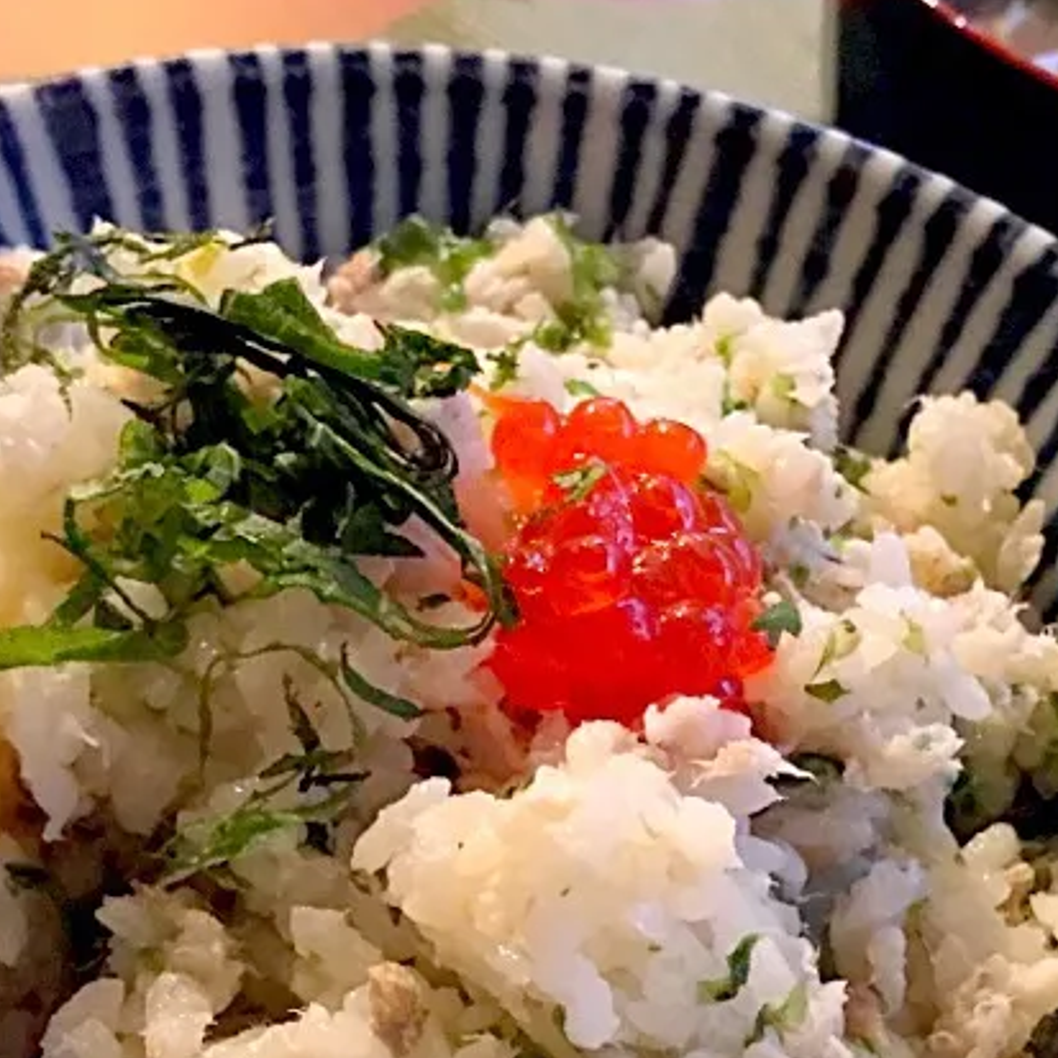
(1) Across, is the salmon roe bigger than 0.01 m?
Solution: Yep
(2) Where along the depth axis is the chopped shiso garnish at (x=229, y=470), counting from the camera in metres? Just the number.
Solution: 0.228
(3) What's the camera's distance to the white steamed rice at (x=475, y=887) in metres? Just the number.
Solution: 0.210
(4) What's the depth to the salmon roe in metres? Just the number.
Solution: 0.226
